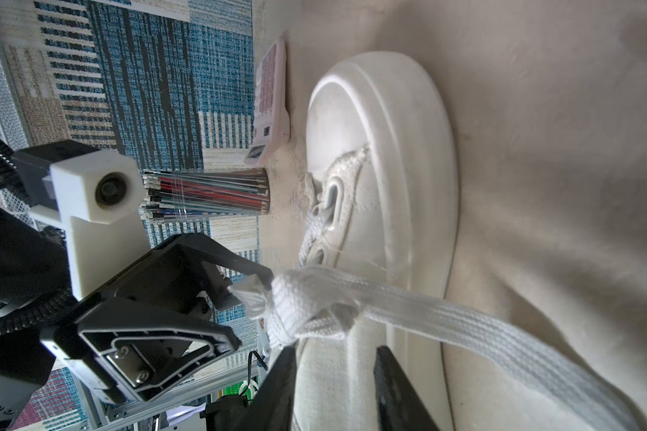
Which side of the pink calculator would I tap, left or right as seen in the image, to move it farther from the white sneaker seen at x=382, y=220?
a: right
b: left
a
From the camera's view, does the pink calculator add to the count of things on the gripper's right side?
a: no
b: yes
a
